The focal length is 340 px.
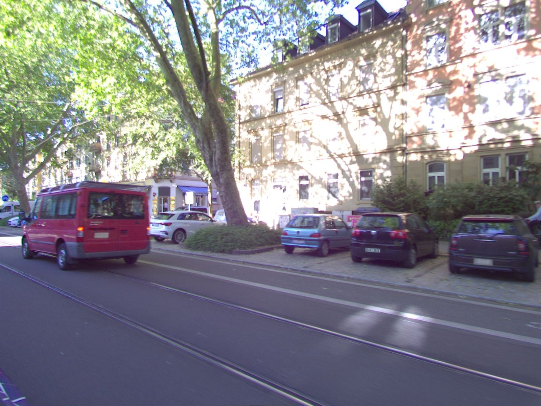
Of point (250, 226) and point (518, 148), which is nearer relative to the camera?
point (250, 226)

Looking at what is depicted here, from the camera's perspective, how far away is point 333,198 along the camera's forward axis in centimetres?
2337

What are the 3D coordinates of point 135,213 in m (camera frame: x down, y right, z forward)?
(0.27, -3.34, 8.20)

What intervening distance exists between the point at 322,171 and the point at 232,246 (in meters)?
13.4

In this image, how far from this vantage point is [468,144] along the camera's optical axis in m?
17.5

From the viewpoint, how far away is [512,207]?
45.1ft

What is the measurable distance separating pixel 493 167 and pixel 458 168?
5.35 ft

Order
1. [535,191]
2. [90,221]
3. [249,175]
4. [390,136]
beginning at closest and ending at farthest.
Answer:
[90,221]
[535,191]
[390,136]
[249,175]

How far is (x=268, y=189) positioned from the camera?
26.8 metres

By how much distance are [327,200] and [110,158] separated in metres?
33.8

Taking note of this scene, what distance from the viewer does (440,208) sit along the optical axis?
15.8 metres

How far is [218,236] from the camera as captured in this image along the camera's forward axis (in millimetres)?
12355

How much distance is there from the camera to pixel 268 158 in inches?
1060

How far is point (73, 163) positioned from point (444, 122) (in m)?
52.7

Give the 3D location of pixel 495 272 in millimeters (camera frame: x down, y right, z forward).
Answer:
(1596, 5336, 8224)

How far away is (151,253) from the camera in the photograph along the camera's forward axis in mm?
8314

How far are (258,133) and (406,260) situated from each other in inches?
804

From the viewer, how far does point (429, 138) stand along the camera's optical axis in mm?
19312

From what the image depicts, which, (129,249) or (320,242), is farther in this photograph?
(320,242)

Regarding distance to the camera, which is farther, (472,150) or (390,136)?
(390,136)

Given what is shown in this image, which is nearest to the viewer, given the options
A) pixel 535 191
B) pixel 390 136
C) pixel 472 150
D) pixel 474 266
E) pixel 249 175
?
pixel 474 266

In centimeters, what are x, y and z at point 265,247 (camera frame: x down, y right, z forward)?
(157, -19, 1228)

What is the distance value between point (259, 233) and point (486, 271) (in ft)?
23.9
